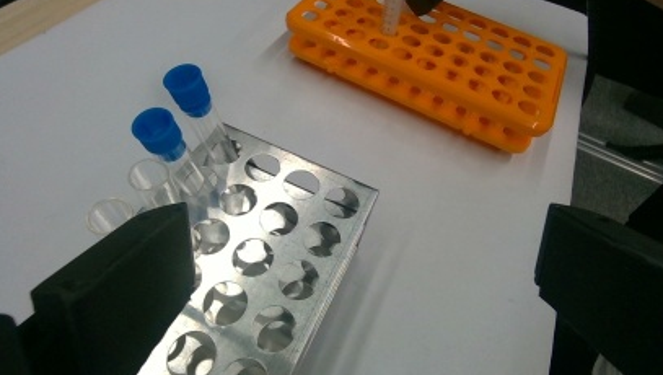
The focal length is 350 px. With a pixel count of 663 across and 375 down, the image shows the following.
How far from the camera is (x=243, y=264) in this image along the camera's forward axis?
0.530 ft

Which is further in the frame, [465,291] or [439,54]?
[439,54]

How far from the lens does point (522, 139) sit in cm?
29.5

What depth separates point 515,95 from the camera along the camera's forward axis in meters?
0.289

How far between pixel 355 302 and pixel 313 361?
4.5 centimetres

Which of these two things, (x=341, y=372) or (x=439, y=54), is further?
(x=439, y=54)

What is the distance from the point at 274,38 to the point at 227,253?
27.9 centimetres

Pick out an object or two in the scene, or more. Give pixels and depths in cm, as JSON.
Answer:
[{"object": "metal rack", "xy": [264, 273], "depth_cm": 15.9}]

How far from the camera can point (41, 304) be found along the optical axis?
5.1 centimetres

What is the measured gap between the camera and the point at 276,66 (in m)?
0.347

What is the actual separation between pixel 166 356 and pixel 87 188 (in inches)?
6.89

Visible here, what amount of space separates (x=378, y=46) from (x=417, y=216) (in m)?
0.156

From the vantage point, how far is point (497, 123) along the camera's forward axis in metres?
0.287

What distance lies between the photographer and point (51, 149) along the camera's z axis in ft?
0.884

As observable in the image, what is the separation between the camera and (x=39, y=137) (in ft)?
0.898

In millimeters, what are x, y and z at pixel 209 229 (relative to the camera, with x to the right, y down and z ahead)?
(-58, 20, 169)

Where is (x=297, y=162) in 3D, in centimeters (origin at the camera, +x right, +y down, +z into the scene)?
(-1.9, -1.4, 19.6)

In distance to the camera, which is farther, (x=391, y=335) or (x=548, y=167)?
(x=548, y=167)
